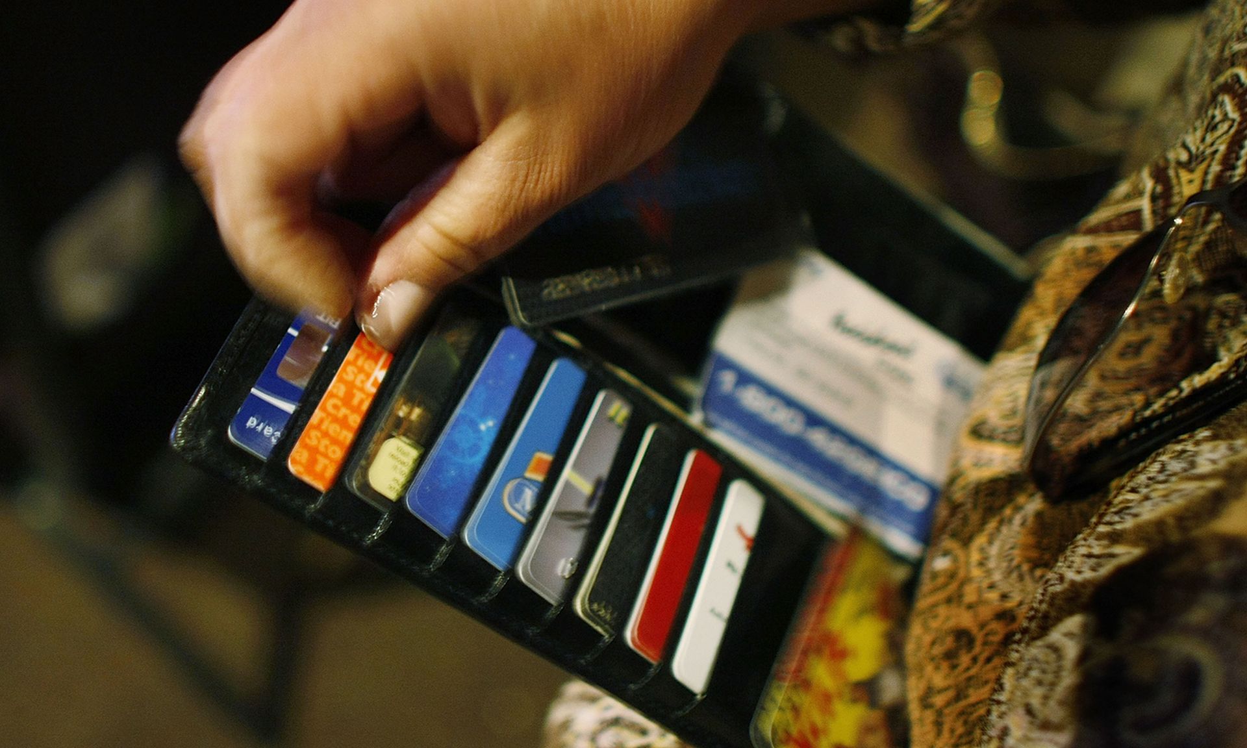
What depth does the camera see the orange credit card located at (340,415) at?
~19.7 centimeters
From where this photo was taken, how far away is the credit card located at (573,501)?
~21.4 centimeters
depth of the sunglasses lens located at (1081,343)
~21.7 centimeters
